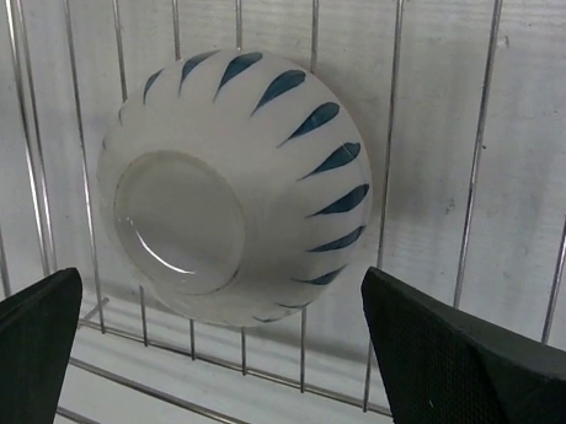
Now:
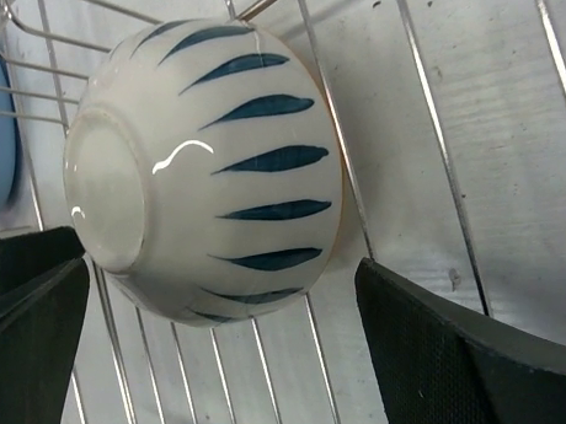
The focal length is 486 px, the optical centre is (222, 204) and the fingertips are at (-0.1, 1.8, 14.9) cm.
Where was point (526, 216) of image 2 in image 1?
[525, 174]
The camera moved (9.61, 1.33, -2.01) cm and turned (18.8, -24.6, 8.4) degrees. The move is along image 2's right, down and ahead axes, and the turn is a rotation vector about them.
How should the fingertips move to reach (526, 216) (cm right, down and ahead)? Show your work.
Match in image 1: (525, 174)
Lens distortion: small
Corrected for the turn = (525, 174) rotated by (-18.8, 24.6, -8.4) degrees = (972, 275)
Shift in x = 972 − 526 = 446 px
Pixels from centre = 972 − 222 = 750 px
Depth = (focal length × move right − pixels from centre × move ahead) / shift = (486 × 9.61 − 750 × (-2.01)) / 446 = (4670.46 − (-1507.5)) / 446 = 6177.96 / 446 = 13.9 cm
Right of the camera = (x − centre x) × depth / focal length = (526 − 222) × 13.9 / 486 = 8.7 cm
Down from the camera = (y − centre y) × depth / focal length = (216 − 204) × 13.9 / 486 = 0.3 cm
From the fingertips = (right, down, depth) − fingertips = (8.7, 0.3, 13.9) − (-0.1, 1.8, 14.9) = (8.8, -1.5, -1.0) cm
Is that point where the fingertips would close? no
